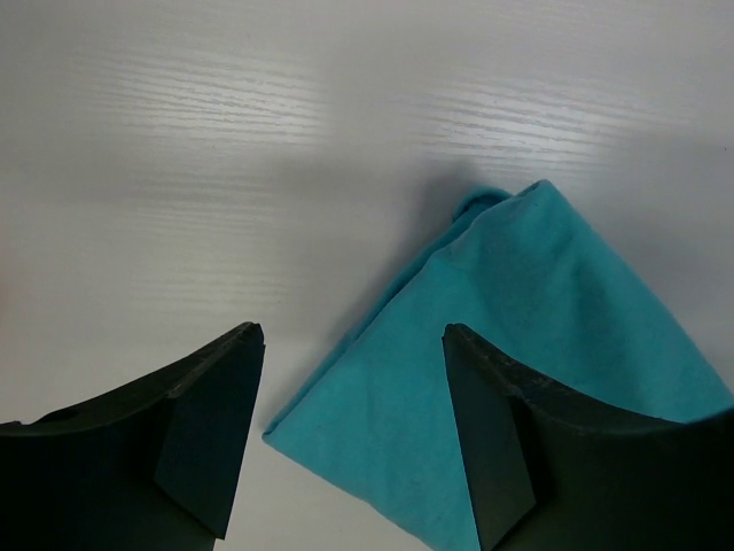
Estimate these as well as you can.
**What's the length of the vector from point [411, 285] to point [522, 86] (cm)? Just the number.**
10.3

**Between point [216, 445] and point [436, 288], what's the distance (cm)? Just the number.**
12.9

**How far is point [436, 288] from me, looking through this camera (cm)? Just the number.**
21.0

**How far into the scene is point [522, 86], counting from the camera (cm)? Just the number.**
20.2

